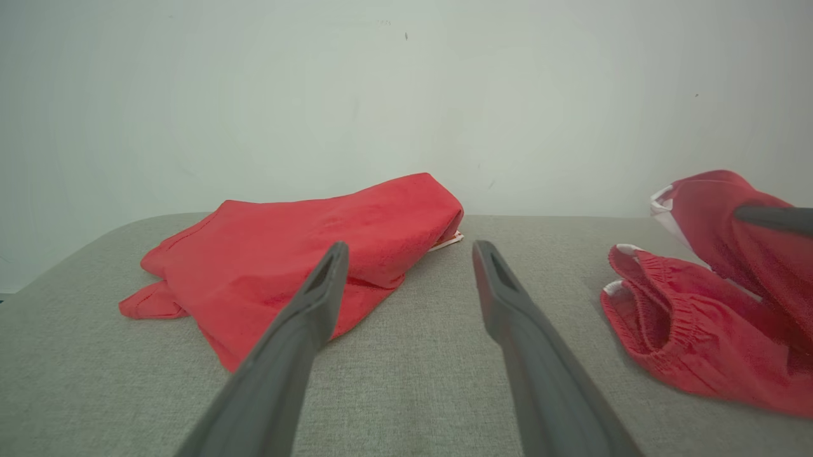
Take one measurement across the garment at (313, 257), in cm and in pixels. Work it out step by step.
Real span ≈ 30.3 cm
Opposite edges: (133, 317), (461, 209)
Apparent span = √((461 - 133)² + (317 - 209)²) = 345 px
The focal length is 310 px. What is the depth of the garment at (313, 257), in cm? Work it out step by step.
Distance = focal length · real span / apparent span = 310 · 30.3 / 345 = 27.2 cm
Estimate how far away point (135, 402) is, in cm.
19.4
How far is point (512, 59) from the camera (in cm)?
52.9
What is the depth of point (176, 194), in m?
0.60
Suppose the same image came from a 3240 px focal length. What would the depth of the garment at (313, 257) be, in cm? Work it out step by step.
Distance = focal length · real span / apparent span = 3240 · 30.3 / 345 = 284.6 cm
